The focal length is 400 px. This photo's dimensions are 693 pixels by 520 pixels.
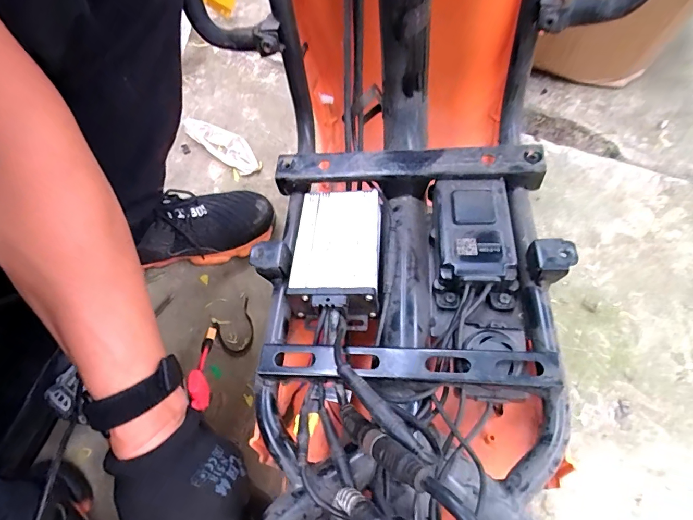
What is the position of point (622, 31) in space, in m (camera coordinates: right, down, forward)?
(0.436, -0.361, 0.633)

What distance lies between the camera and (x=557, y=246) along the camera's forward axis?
29.1 cm

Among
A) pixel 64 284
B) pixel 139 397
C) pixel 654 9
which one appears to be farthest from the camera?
pixel 654 9

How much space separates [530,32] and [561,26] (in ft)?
0.073

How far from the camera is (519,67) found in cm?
34.3

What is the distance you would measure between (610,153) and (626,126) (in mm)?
68

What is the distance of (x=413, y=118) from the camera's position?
1.189 ft

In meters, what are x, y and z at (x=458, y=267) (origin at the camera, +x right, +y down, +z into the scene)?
(0.085, 0.006, 0.306)

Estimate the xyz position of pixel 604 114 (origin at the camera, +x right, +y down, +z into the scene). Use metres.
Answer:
(0.455, -0.257, 0.709)

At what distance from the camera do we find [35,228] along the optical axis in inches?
9.20

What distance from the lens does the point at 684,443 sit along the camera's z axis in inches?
18.54

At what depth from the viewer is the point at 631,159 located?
0.660 metres

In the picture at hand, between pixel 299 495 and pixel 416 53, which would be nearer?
pixel 299 495

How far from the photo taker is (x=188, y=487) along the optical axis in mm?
276

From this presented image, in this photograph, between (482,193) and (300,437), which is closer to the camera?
(300,437)

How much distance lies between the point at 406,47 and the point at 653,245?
496mm

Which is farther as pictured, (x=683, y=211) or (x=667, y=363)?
(x=683, y=211)

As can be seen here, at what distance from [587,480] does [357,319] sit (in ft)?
1.174

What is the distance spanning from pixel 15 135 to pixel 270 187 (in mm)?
438

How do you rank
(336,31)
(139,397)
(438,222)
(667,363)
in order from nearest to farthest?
(139,397), (438,222), (336,31), (667,363)

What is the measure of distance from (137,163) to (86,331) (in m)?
0.193

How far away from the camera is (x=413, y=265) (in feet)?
1.094

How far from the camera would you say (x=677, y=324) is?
0.535 meters
